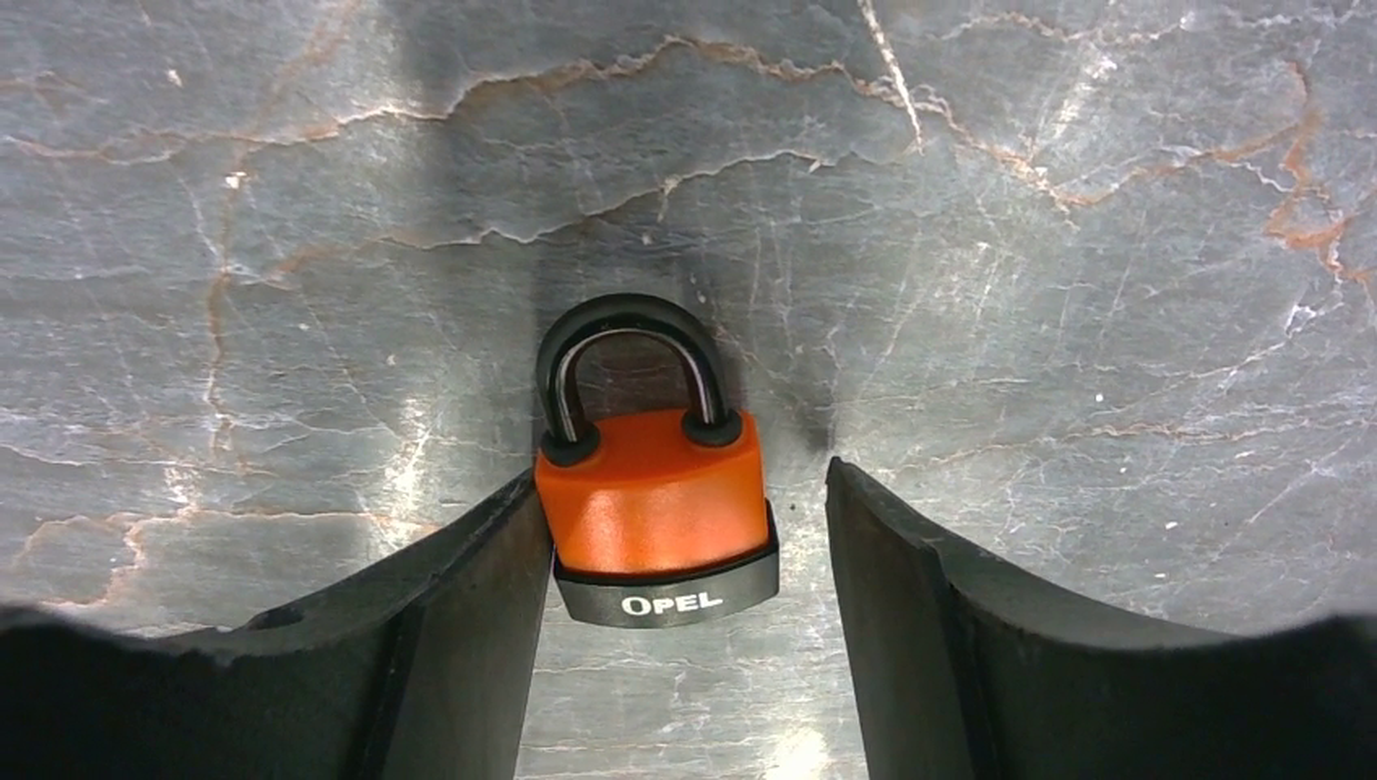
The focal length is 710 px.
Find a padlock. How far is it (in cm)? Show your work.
Pixel: (651, 475)
Opposite edges: (536, 480), (757, 439)
Apparent span = √((757 - 536)² + (480 - 439)²) = 225 px
True span ≈ 3.9 cm
Distance = focal length · true span / apparent span = 710 · 3.9 / 225 = 12.3 cm
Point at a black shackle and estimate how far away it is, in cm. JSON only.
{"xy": [624, 312], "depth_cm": 11.6}
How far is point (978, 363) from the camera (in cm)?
13.9
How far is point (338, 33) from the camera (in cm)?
9.0
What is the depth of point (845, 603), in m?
0.13
